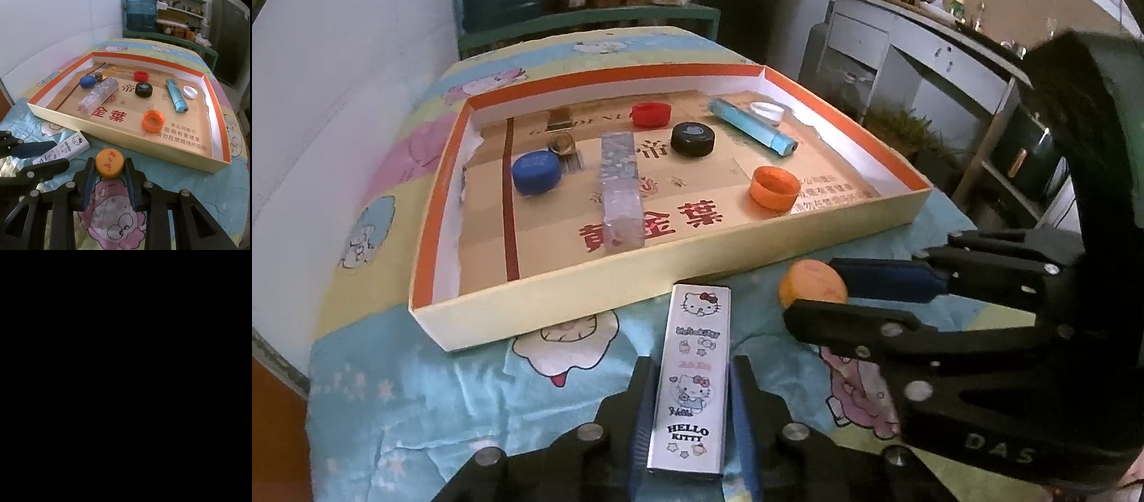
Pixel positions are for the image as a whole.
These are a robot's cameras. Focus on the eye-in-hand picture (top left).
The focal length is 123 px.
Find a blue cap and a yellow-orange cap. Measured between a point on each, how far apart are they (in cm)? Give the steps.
Blue cap: pixel (88, 81), depth ≈ 21.0 cm
Yellow-orange cap: pixel (109, 163), depth ≈ 11.6 cm
Offset across the image ≈ 12.7 cm
Depth offset = 21.0 - 11.6 = 9.4 cm
Total distance = √(offset across the image² + depth offset²) = √(12.7² + 9.4²) = 15.8 cm
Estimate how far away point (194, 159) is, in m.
0.104
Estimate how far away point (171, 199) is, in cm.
6.5
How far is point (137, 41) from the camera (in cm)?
48.5
